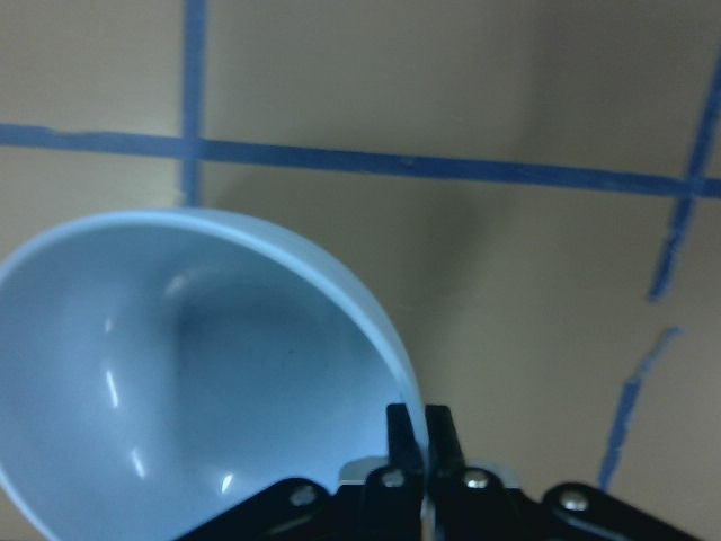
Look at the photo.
Give me the range from the camera to the point at (159, 379). In inches, please. Round it. Return JSON.
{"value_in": 8}

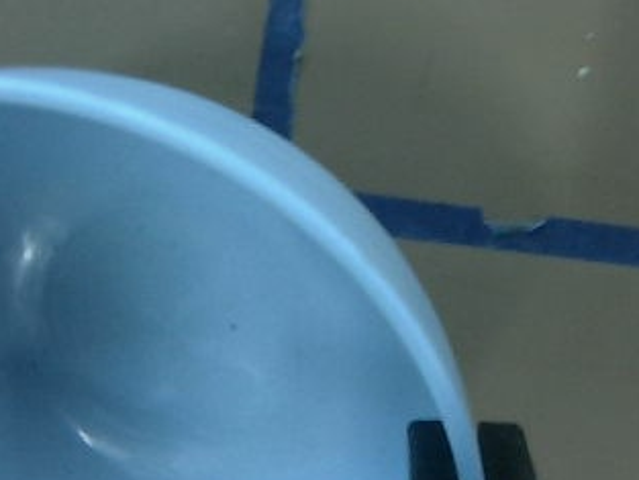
Give me the range from the camera to the point at (9, 205). In inches, please. Round it. Return JSON.
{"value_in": 8}

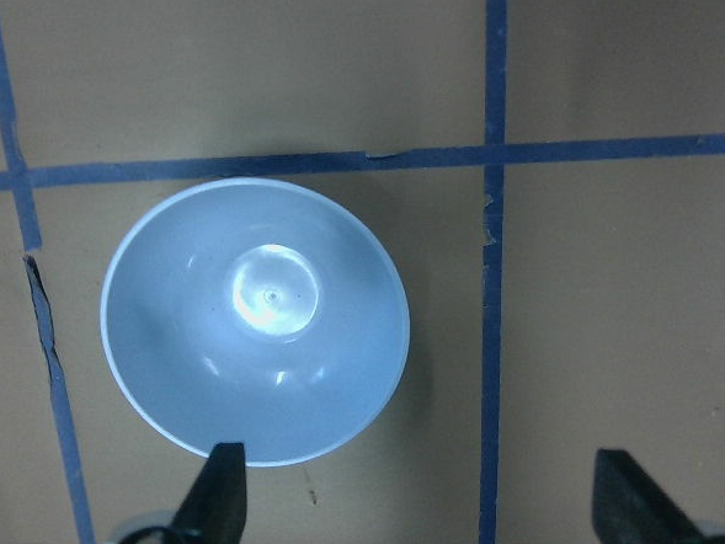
Give me the range from the camera to the point at (607, 500). In inches, please. Round it. Return JSON.
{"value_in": 5}

